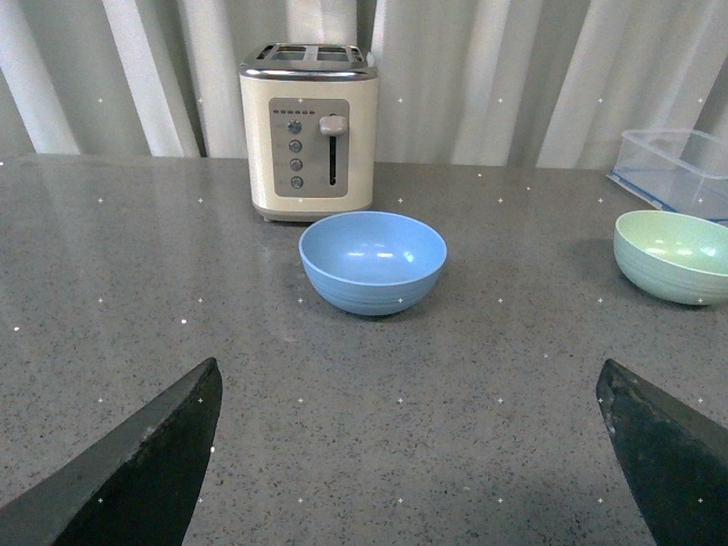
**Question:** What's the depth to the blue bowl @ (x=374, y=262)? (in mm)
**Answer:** 478 millimeters

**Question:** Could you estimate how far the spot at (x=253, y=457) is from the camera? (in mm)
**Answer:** 287 millimeters

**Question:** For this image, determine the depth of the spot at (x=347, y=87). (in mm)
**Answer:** 471 millimeters

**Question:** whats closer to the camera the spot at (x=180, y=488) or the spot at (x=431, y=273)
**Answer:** The spot at (x=180, y=488)

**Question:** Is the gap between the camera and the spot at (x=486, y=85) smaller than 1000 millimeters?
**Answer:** Yes

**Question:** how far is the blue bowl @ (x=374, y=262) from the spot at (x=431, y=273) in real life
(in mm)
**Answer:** 114 millimeters

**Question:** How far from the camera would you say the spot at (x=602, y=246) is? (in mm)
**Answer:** 548 millimeters

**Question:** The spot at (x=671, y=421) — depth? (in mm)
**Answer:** 78 millimeters

